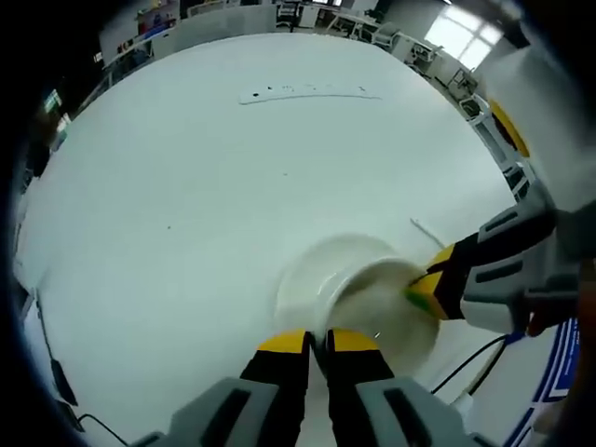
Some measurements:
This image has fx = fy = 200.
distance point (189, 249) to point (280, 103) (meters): 0.257
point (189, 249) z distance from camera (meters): 0.173
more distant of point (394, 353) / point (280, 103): point (280, 103)
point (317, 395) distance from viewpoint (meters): 0.153
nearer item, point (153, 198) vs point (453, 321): point (153, 198)
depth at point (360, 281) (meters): 0.134
